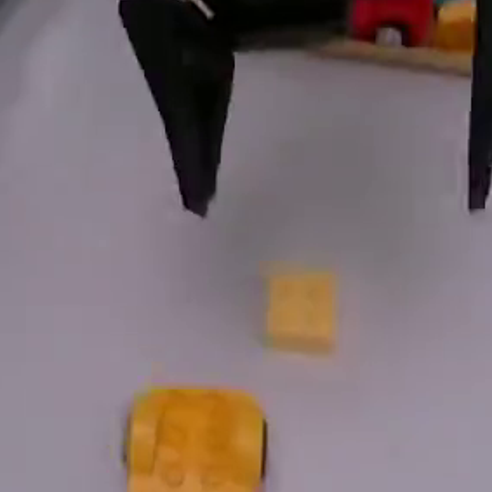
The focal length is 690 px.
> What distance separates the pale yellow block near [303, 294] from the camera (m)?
The depth is 0.335 m.
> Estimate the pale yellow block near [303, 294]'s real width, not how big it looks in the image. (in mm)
About 33 mm across.
